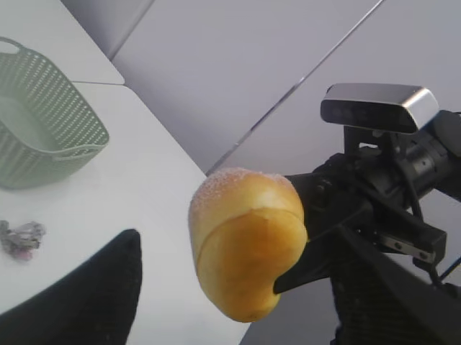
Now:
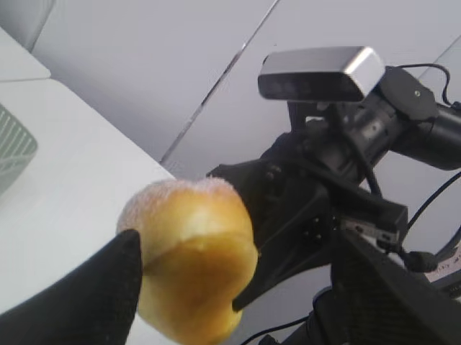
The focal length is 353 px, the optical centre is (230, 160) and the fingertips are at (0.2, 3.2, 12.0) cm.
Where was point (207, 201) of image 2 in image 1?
[274, 185]
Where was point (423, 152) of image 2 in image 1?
out of view
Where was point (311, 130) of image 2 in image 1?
[363, 154]
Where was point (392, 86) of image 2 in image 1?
[446, 129]
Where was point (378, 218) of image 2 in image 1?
[417, 238]
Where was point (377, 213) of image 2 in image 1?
[416, 234]
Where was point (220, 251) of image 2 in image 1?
[281, 224]
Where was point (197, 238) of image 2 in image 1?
[265, 208]
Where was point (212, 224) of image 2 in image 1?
[277, 202]
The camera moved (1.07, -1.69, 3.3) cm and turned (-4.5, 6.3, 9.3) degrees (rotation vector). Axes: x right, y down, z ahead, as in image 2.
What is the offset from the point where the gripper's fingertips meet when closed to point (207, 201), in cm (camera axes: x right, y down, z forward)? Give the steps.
Same point in image 1: (274, 185)
Lens distortion: small
With the camera's turn undone = (274, 185) rotated by (4.5, -6.3, -9.3) degrees = (236, 153)
Shift in y = 153 - 201 = -48 px
Pixels from centre = 153 - 160 = -7 px
Depth = (focal length × move down - pixels from centre × move ahead) / shift = (353 × (-1.69) - (-7) × 3.3) / (-48) = (-596.57 - (-23.1)) / (-48) = -573.47 / (-48) = 11.9 cm
Right of the camera = (x - centre x) × depth / focal length = (207 - 230) × 11.9 / 353 = -0.8 cm
Down from the camera = (y - centre y) × depth / focal length = (201 - 160) × 11.9 / 353 = 1.4 cm
From the fingertips = (right, down, depth) - fingertips = (-0.8, 1.4, 11.9) - (0.2, 3.2, 12.0) = (-1.0, -1.8, -0.1) cm
Would closing now pinch that exact spot? maybe
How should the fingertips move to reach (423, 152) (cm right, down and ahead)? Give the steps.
Same point in image 1: out of view, so can't triangulate
Depth ≈ 30.1 cm
Right of the camera ≈ 16.2 cm
Down from the camera ≈ -0.7 cm
From the fingertips = (right, down, depth) - fingertips = (16.2, -0.7, 30.1) - (0.2, 3.2, 12.0) = (16.0, -3.9, 18.1) cm
Would closing now pinch that exact spot? no
